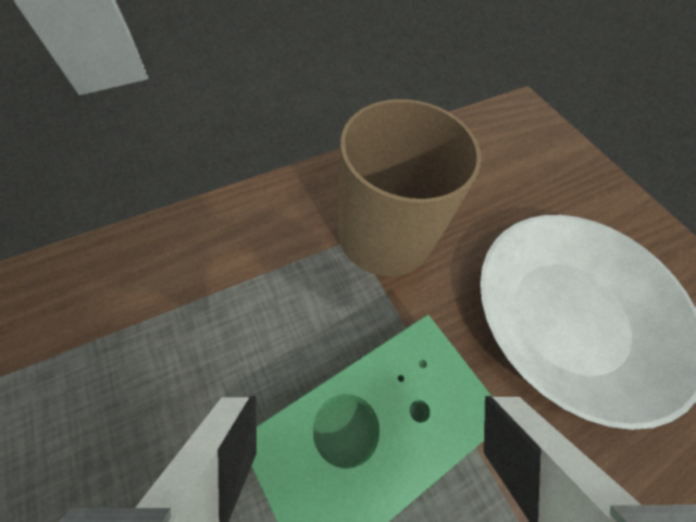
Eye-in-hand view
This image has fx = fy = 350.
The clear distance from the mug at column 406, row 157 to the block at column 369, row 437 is 4.2 cm.
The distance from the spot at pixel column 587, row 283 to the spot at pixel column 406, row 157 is 17.2 cm.
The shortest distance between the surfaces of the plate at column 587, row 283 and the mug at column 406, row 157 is 3.6 cm.
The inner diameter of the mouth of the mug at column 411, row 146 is 7.7 cm.
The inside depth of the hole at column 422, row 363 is 0.4 cm.
